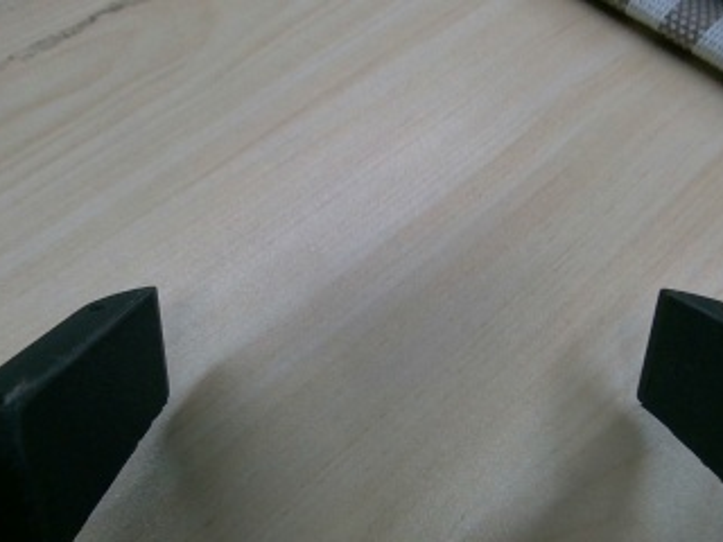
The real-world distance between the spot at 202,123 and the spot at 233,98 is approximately 1.2 centimetres.
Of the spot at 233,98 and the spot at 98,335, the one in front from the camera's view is the spot at 98,335.
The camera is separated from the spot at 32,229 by 12.1 centimetres.
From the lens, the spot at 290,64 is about 14.4 centimetres away.
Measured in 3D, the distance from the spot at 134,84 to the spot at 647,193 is 14.4 centimetres.
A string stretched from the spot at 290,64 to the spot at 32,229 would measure 8.2 centimetres.
